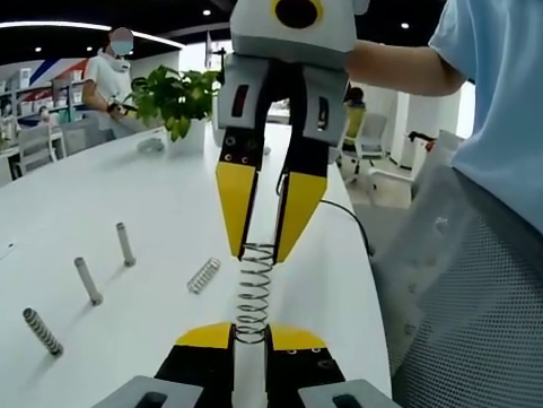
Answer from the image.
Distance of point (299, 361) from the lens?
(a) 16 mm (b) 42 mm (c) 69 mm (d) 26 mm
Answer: c
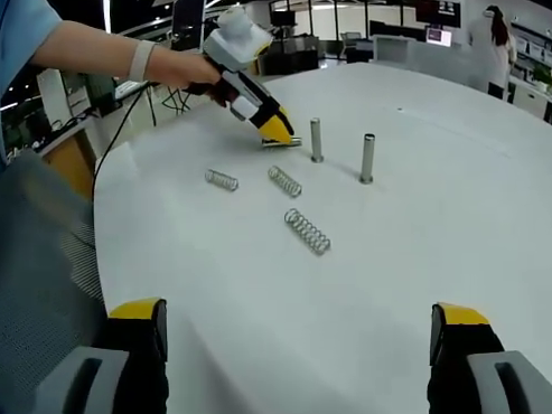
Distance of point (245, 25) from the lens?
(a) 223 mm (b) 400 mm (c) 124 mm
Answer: a
